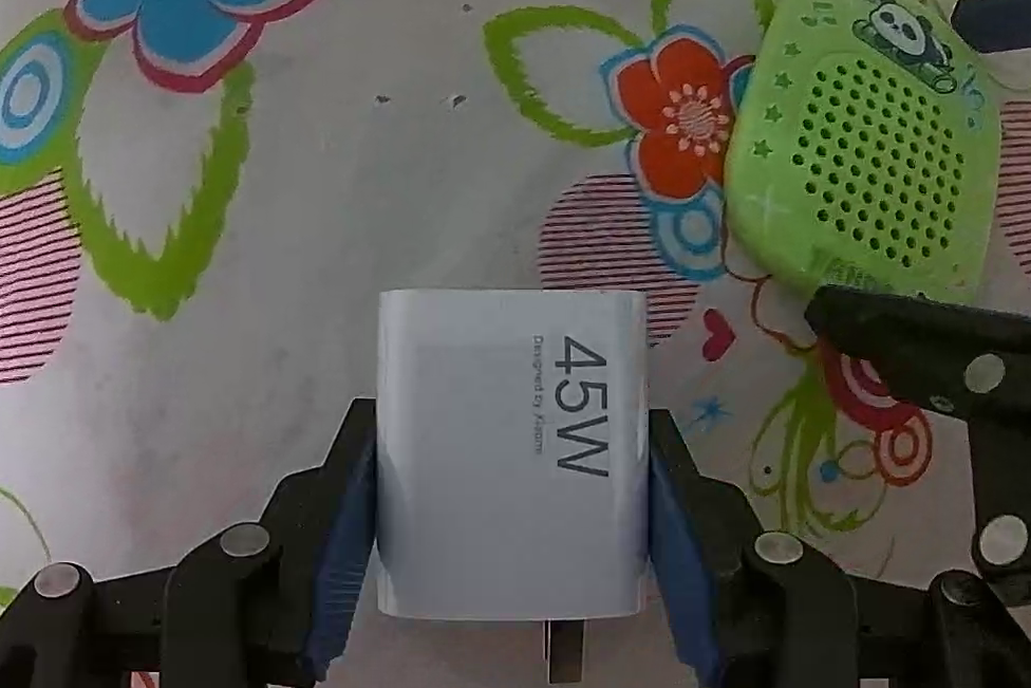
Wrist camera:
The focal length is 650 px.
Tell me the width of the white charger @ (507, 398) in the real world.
About 0.043 m

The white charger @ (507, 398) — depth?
About 0.101 m

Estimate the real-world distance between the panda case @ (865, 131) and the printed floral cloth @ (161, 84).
About 0.171 m

